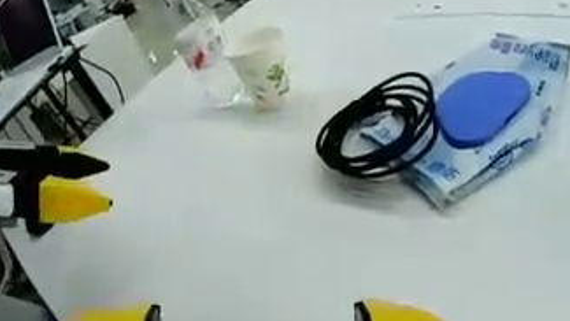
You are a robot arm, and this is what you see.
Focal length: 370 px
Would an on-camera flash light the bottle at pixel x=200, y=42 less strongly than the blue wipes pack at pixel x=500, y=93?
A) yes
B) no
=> A) yes
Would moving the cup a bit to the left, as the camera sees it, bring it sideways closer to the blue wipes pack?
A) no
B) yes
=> A) no
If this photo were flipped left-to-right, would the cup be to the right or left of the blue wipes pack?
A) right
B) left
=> A) right
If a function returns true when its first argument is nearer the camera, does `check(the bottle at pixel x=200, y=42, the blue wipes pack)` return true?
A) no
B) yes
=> A) no
